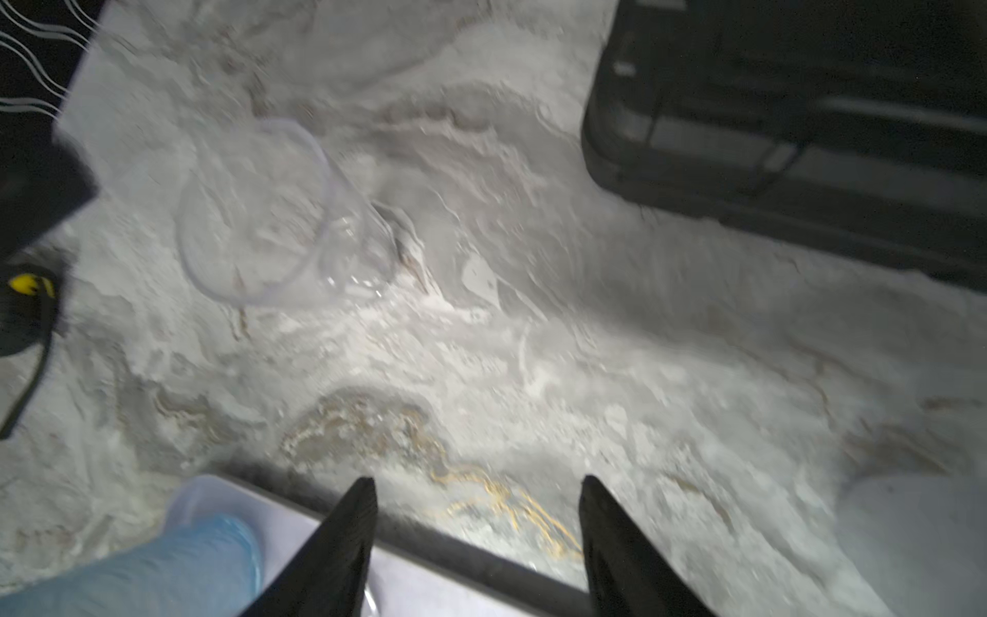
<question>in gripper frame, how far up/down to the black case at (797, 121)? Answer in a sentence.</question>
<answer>For the arm to point straight at the black case at (797, 121), its up/down shift in the gripper frame is 8.6cm up.</answer>
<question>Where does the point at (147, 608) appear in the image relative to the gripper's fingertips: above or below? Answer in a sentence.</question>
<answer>The point at (147, 608) appears below the gripper's fingertips in the image.</answer>
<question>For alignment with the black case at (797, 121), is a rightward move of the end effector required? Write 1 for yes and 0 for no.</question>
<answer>1</answer>
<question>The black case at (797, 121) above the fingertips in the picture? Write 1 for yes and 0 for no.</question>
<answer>1.</answer>
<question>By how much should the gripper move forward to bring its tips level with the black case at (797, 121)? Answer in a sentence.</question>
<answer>The along-axis distance from the fingertips to the black case at (797, 121) works out to 9.2cm.</answer>
